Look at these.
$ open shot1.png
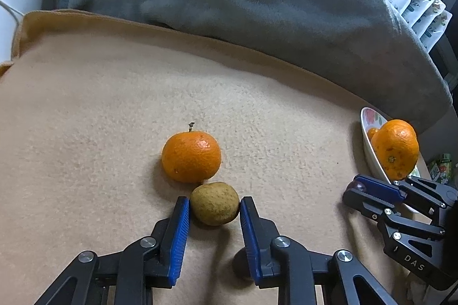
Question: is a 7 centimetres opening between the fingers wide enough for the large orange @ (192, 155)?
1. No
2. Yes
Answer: 2. Yes

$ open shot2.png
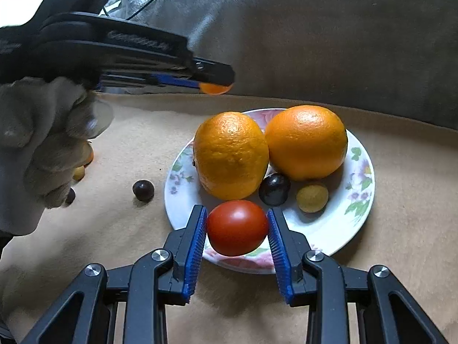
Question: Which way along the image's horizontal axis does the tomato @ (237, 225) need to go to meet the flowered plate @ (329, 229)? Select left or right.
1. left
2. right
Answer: 2. right

